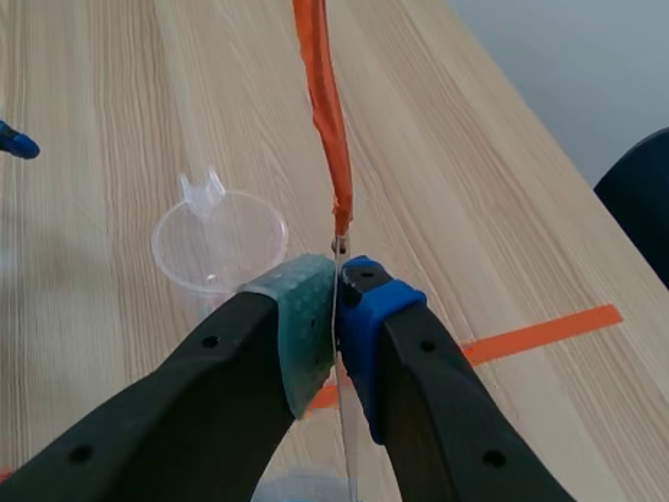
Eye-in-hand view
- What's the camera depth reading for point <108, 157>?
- The camera is separated from point <108, 157> by 0.584 m.
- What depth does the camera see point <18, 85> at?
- From the viewpoint of this photo, point <18, 85> is 0.646 m away.
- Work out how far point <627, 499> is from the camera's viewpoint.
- The estimated depth of point <627, 499> from the camera is 0.387 m.
